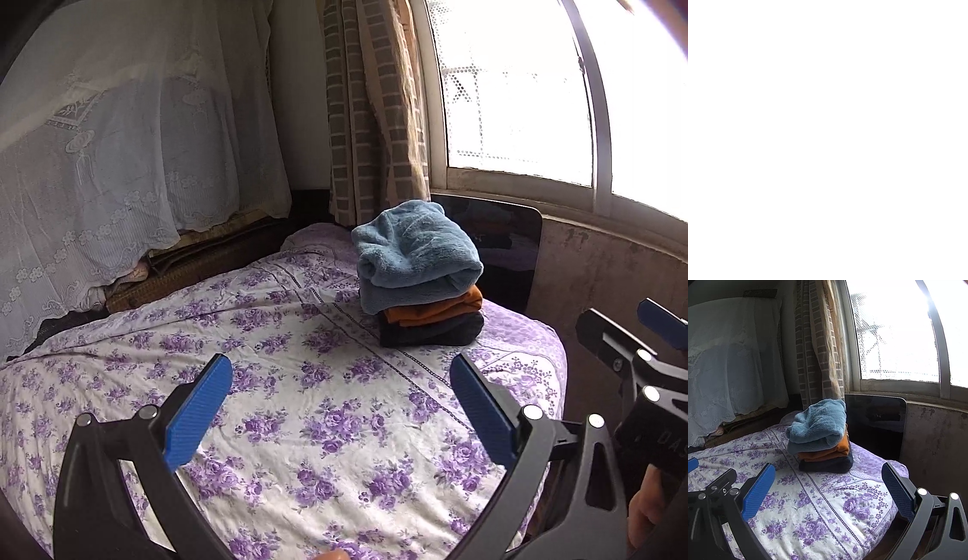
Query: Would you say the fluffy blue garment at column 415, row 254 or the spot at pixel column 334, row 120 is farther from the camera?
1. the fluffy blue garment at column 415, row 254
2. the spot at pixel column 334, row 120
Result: 2. the spot at pixel column 334, row 120
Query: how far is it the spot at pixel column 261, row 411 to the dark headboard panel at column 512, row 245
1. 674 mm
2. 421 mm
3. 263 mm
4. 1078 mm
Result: 1. 674 mm
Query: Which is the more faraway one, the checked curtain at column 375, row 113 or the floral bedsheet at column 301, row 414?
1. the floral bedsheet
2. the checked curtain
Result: 2. the checked curtain
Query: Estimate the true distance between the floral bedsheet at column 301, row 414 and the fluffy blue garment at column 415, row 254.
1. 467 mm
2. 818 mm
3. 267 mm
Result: 3. 267 mm
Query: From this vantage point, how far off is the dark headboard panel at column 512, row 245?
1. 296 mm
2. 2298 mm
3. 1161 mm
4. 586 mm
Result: 4. 586 mm
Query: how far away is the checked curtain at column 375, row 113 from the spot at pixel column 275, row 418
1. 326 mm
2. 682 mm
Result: 2. 682 mm
